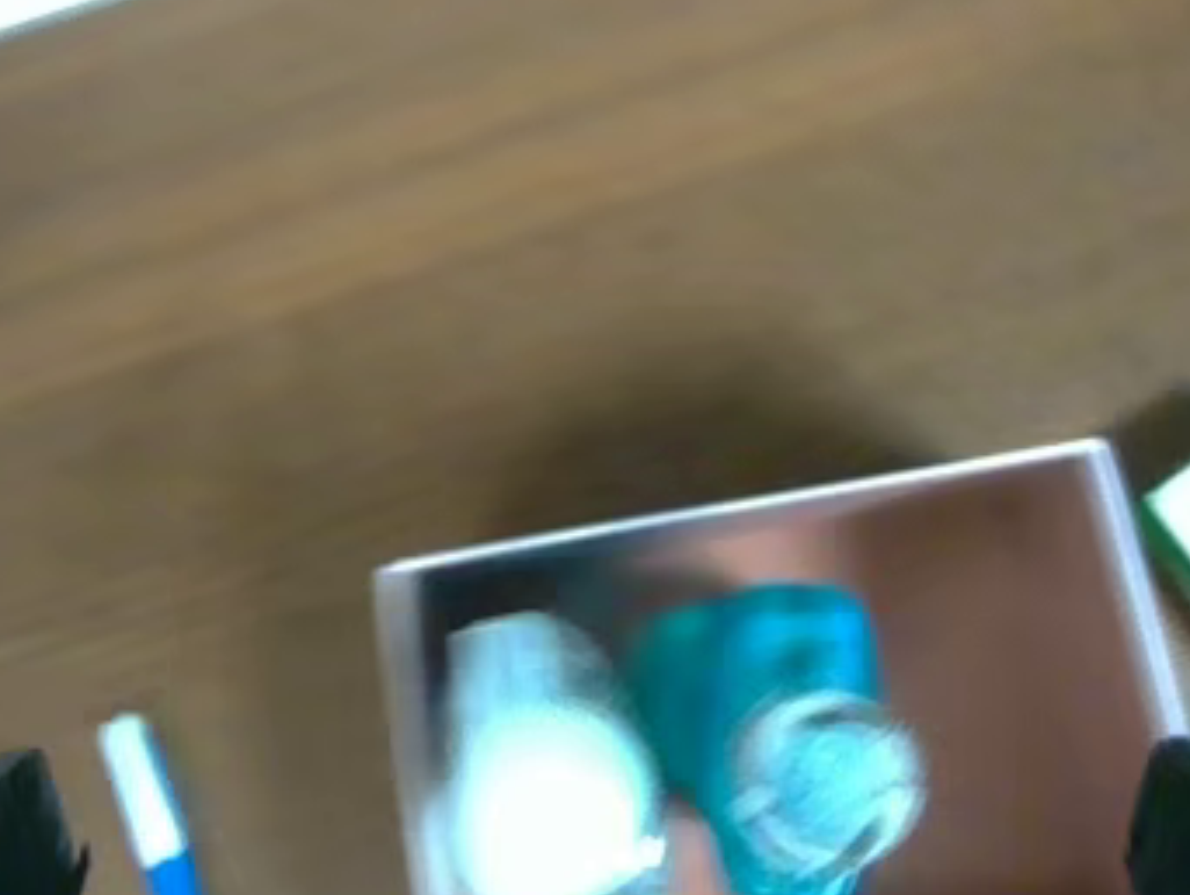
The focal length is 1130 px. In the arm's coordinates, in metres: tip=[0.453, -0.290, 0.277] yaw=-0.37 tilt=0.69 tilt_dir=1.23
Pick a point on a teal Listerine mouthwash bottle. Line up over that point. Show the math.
Teal Listerine mouthwash bottle: pixel (788, 753)
Going straight down, the gripper lands at: (632, 722)
Error right in the picture ≈ 0.030 m
Error up in the picture ≈ -0.003 m
Picture right, in the arm's axes = (cos(yaw), sin(yaw)) = (cos(-0.37), sin(-0.37)) = (0.932, -0.362)
Picture up, in the arm's axes = (-sin(yaw), cos(yaw)) = (0.362, 0.932)
Move = error right · picture right + error up · picture up = 0.030 · (0.932, -0.362) + (-0.003) · (0.362, 0.932) = (0.027, -0.014) m
New position = tip + move = (0.453, -0.290) + (0.027, -0.014) = (0.480, -0.304) m
Distance to move = √(0.027² + (-0.014)²) = 0.030 m
Lined up before the move (within 0.02 m)? 0.030 ≥ 0.02, so no
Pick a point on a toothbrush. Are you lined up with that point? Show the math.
Toothbrush: pixel (130, 746)
Going straight down, the gripper lands at: (632, 722)
Error right in the picture ≈ -0.167 m
Error up in the picture ≈ -0.014 m
Picture right, in the arm's axes = (cos(yaw), sin(yaw)) = (cos(-0.37), sin(-0.37)) = (0.932, -0.362)
Picture up, in the arm's axes = (-sin(yaw), cos(yaw)) = (0.362, 0.932)
Move = error right · picture right + error up · picture up = -0.167 · (0.932, -0.362) + (-0.014) · (0.362, 0.932) = (-0.161, 0.047) m
New position = tip + move = (0.453, -0.290) + (-0.161, 0.047) = (0.292, -0.243) m
Distance to move = √((-0.161)² + 0.047²) = 0.168 m
Lined up (within 0.02 m)? 0.168 ≥ 0.02, so no
